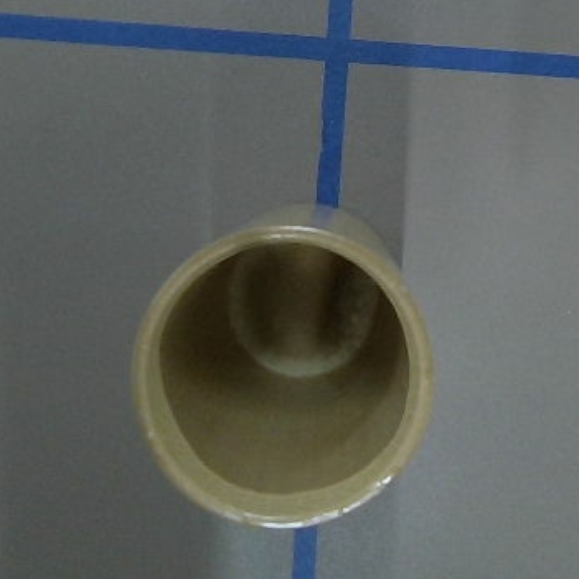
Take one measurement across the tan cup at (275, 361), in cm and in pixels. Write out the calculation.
True size ~ 7.4 cm
Opposite edges: (216, 242), (349, 508)
Apparent size = sqrt((349 - 216)**2 + (508 - 242)**2) = 297 px
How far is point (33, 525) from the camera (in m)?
0.328
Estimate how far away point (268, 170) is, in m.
0.329
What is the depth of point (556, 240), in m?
0.339
